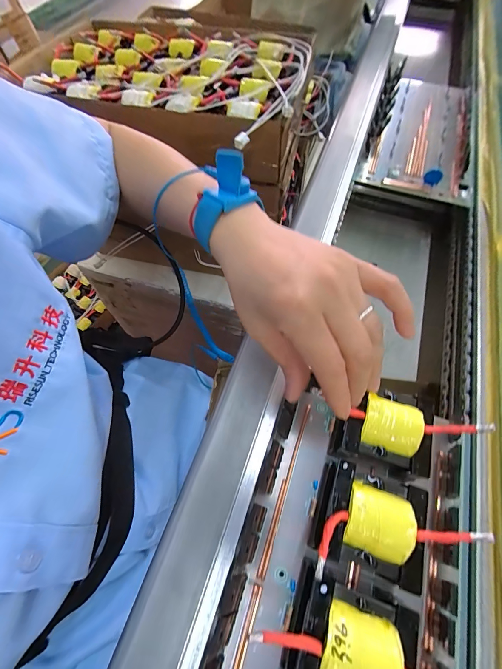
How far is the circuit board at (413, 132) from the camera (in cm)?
43.0
